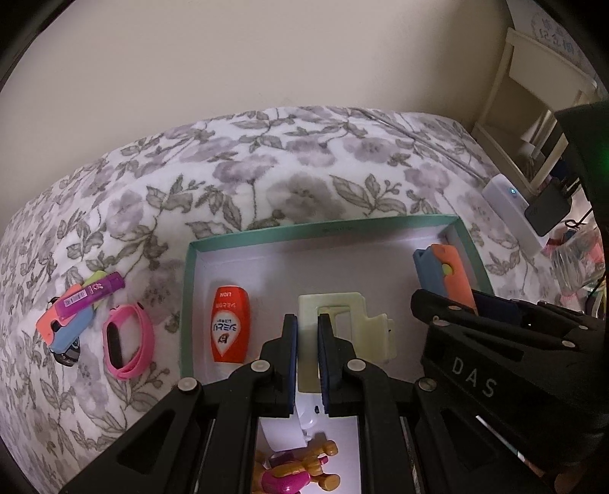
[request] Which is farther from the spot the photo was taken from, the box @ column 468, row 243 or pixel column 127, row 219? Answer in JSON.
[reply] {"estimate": "pixel column 127, row 219"}
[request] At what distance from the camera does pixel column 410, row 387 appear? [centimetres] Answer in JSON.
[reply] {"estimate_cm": 6.5}
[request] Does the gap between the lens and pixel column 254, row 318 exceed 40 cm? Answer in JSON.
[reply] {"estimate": false}
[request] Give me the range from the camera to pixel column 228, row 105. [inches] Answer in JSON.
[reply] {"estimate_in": 11.9}
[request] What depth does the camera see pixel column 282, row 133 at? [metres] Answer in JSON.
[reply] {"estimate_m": 0.278}
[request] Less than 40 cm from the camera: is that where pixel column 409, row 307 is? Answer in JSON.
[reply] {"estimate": true}
